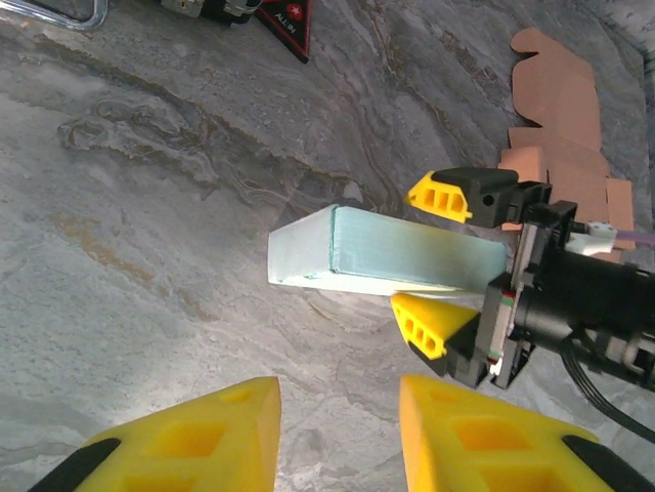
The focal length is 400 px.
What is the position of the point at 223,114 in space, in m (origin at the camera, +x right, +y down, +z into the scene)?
(-0.086, -0.104, 0.316)

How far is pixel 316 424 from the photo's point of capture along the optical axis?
32.3cm

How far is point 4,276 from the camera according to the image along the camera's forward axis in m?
0.236

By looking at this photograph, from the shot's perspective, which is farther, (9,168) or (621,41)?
(621,41)

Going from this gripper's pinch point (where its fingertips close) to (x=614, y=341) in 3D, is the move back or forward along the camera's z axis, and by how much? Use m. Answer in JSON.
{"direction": "forward", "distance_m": 0.095}

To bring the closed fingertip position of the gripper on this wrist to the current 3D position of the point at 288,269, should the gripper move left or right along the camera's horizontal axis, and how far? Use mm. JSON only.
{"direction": "left", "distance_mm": 32}

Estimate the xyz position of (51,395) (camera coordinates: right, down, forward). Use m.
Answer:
(-0.170, 0.090, 0.240)

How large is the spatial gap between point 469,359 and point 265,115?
24.3 centimetres

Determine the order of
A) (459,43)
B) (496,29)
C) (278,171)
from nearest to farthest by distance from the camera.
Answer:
(278,171) < (459,43) < (496,29)

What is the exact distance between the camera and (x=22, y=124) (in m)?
0.249

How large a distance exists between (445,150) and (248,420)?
414 mm

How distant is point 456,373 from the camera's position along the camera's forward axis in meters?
0.243

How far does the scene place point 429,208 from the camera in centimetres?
24.9

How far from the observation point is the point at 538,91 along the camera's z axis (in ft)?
1.663

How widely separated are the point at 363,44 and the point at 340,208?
241 mm

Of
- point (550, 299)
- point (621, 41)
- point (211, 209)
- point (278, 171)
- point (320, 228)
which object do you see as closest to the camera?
point (550, 299)

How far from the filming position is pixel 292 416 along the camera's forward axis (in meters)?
0.314

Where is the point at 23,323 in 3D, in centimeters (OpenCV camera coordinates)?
(-18.5, 4.6, 23.8)

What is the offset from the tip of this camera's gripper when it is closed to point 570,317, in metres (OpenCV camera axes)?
(0.117, 0.000, 0.105)

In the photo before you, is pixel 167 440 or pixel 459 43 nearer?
pixel 167 440

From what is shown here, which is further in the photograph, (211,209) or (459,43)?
(459,43)

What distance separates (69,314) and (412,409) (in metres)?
0.250

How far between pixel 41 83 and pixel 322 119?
20.8 centimetres

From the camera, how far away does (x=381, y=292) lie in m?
0.336

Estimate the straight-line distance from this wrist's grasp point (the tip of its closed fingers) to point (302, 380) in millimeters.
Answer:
241

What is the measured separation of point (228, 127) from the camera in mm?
316

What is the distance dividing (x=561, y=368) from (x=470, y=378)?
33.2 cm
